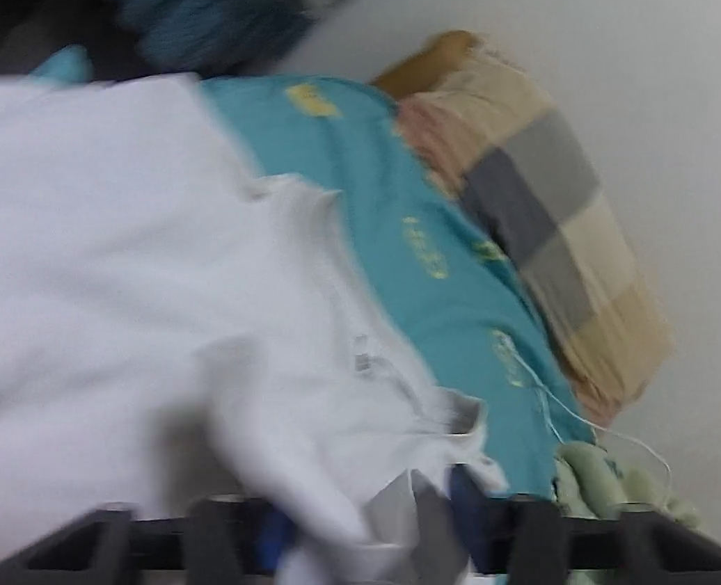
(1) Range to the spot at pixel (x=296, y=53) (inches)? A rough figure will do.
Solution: It's 41 in away.
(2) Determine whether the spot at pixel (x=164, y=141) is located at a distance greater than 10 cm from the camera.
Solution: Yes
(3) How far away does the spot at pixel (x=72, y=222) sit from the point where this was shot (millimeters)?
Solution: The spot at pixel (x=72, y=222) sits about 143 mm away.
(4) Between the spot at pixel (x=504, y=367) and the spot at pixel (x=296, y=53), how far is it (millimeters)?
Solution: approx 857 mm
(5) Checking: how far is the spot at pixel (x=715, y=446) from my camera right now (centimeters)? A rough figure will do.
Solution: I'd estimate 105 cm.
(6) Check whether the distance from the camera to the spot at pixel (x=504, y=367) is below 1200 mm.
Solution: Yes
